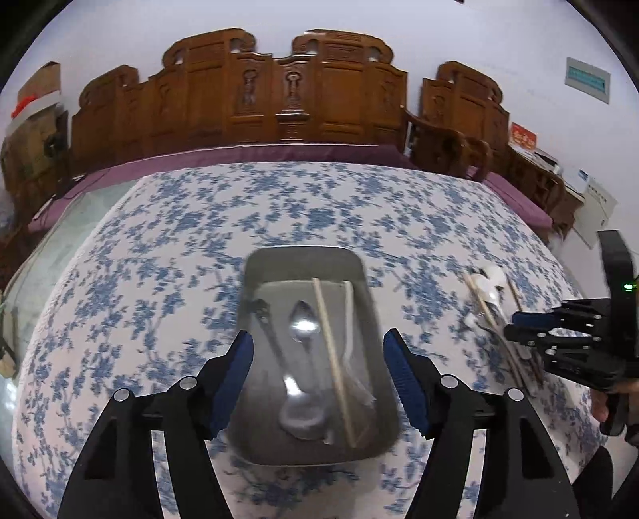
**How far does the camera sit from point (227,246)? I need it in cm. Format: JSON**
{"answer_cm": 33.8}

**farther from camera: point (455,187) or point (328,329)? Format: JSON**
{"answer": "point (455,187)"}

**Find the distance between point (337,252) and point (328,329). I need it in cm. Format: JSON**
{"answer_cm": 8.4}

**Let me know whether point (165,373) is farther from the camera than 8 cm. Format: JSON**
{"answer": true}

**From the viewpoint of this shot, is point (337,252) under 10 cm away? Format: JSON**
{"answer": false}

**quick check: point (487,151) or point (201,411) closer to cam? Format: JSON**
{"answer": "point (201,411)"}

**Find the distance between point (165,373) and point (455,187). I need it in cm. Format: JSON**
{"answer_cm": 74.6}

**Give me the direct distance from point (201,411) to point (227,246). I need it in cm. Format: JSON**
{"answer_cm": 30.2}

